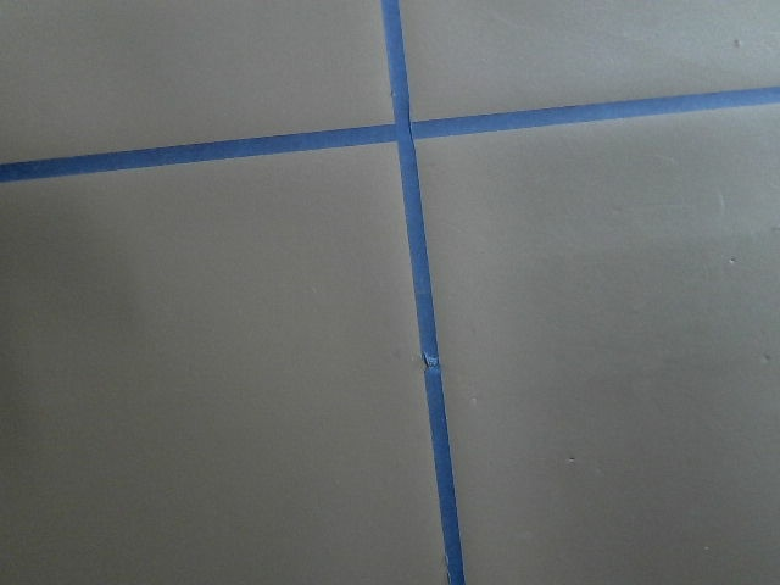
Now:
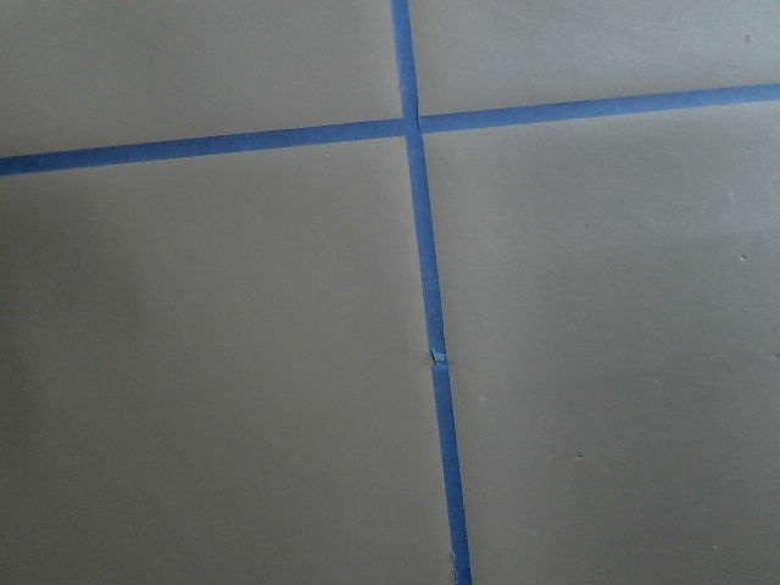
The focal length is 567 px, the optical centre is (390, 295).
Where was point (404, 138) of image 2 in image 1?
[395, 143]
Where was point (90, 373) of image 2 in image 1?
[85, 378]
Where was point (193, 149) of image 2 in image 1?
[186, 155]
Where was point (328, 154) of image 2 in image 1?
[320, 159]
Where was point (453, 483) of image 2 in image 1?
[446, 485]
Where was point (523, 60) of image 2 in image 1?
[513, 66]
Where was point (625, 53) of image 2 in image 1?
[615, 58]
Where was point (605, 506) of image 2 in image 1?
[597, 507]
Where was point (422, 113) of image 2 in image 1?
[413, 119]
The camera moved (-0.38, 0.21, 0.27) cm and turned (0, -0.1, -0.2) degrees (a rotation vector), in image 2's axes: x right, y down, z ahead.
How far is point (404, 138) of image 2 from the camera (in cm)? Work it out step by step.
Match in image 1: (395, 143)
Lens distortion: small
With the camera's turn undone = (395, 143) rotated by (0, 0.1, 0.2) degrees = (397, 143)
Parallax in x = 397 − 404 = -7 px, too small to triangulate
Estimated depth ≈ 31.7 cm
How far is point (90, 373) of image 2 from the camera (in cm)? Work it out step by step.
Match in image 1: (85, 378)
Lens distortion: small
With the camera's turn undone = (85, 378) rotated by (0, 0.1, 0.2) degrees = (86, 377)
Parallax in x = 86 − 90 = -4 px, too small to triangulate
Estimated depth ≈ 31.2 cm
